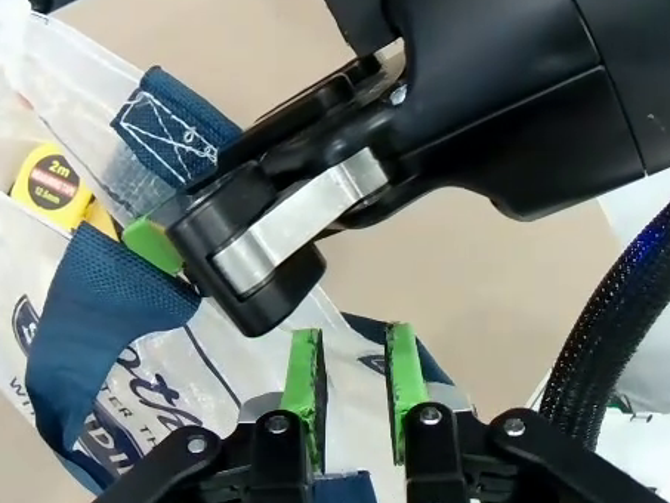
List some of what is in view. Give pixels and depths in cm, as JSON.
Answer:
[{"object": "yellow tape measure", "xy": [45, 179], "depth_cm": 34.0}]

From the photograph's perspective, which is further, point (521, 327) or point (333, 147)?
point (521, 327)

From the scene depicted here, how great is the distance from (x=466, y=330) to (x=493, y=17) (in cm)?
48.3

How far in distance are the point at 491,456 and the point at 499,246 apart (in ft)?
1.678

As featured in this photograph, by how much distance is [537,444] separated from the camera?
9.6 centimetres

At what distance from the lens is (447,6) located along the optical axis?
0.094 m

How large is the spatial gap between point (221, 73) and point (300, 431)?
402mm

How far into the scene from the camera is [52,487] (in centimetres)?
33.8

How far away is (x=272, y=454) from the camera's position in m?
0.097

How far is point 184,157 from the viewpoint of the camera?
0.140m

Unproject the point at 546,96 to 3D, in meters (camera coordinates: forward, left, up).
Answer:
(0.094, -0.040, 0.029)

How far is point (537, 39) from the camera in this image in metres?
0.089

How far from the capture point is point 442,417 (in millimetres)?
105

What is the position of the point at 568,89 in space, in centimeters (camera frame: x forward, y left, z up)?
(9.2, -4.4, 3.1)

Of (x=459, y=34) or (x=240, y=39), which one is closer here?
(x=459, y=34)

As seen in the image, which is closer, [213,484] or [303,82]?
[213,484]

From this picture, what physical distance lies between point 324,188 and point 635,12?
7.2cm

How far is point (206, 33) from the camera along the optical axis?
0.443 metres
